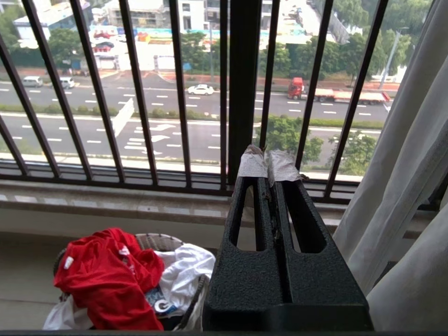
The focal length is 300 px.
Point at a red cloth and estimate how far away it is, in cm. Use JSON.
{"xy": [110, 273], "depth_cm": 77.3}
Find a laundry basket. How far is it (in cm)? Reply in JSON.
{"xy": [158, 242], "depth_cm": 94.9}
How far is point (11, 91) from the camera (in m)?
0.974
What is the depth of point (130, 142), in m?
1.083
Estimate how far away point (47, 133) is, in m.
1.073
